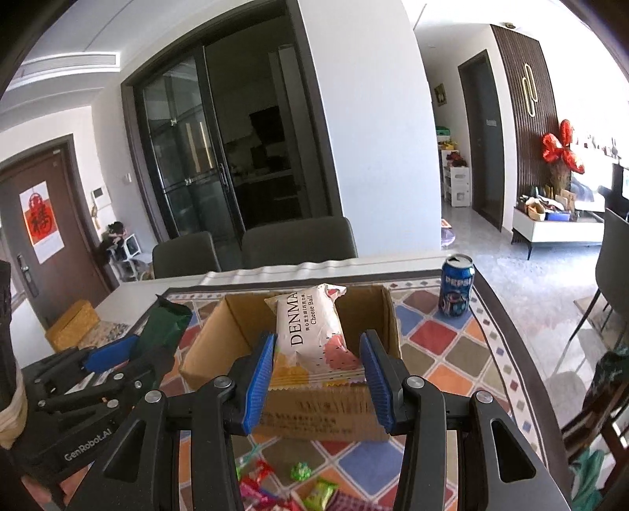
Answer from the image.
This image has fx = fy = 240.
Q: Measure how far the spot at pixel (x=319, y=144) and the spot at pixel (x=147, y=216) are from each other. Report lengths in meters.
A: Best guess: 1.533 m.
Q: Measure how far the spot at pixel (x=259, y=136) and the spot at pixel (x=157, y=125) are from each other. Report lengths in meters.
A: Best guess: 0.889 m.
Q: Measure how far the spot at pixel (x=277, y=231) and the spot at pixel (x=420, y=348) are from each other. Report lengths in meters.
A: Best guess: 0.555 m.
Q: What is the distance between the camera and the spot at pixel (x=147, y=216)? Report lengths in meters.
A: Its depth is about 1.652 m.
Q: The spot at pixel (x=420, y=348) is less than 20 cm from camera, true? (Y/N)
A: N
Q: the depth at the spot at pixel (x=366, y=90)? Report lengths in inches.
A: That's 39.8 in.
